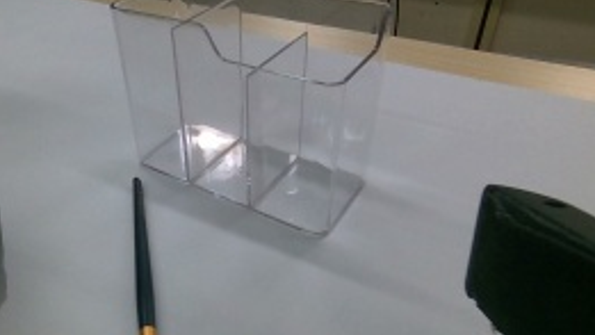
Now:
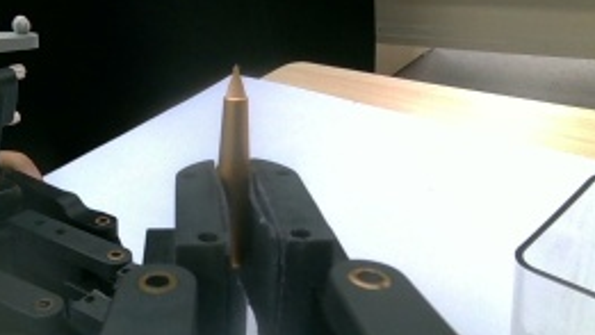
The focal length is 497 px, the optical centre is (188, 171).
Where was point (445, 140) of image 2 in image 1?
hidden
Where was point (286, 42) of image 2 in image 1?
out of view
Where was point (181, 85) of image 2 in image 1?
out of view
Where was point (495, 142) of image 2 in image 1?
hidden
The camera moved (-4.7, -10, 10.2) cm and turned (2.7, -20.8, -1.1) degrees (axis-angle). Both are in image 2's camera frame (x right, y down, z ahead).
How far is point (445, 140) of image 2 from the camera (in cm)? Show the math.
Match in image 1: hidden, so can't triangulate
Depth ≈ 39.1 cm
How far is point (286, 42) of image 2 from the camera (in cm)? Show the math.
Match in image 1: out of view, so can't triangulate
Depth ≈ 152.9 cm
